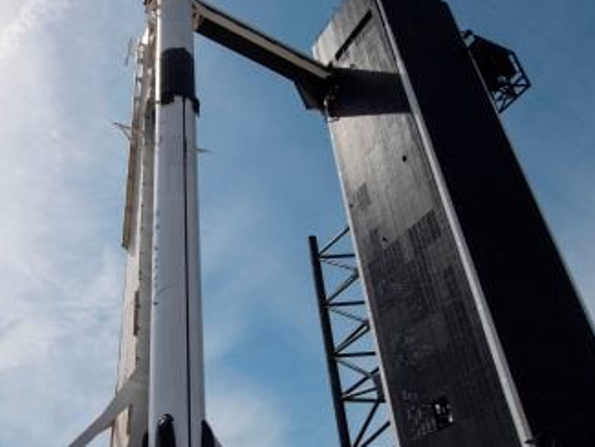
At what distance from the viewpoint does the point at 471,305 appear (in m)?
27.3

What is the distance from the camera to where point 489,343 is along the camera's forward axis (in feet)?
84.8

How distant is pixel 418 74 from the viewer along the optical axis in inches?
1342

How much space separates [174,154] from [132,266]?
6.89 metres

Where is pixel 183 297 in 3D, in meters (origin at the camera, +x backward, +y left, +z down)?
(-25.97, 4.44, 2.87)

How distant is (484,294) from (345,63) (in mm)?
17665

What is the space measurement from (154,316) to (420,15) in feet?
75.1

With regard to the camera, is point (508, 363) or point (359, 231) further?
point (359, 231)

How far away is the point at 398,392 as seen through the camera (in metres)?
29.9

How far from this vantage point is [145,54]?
38722mm

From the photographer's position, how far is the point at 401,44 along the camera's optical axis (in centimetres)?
3503

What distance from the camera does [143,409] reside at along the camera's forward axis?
2663 cm

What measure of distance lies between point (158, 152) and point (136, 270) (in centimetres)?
602

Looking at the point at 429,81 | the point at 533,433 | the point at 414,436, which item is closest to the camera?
the point at 533,433

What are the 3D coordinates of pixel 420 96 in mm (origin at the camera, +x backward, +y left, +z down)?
(-32741, -5367, -5804)

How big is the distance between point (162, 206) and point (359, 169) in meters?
12.1

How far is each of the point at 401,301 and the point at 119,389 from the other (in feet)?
42.0

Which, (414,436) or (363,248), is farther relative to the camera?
(363,248)

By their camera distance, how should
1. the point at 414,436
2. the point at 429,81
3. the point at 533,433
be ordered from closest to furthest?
the point at 533,433
the point at 414,436
the point at 429,81

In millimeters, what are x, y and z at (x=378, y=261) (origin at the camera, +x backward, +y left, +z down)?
(-33222, -3593, 1775)

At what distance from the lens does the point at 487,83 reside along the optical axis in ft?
133

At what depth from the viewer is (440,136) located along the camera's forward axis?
3172 centimetres

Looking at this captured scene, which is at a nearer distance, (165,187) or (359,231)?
(165,187)
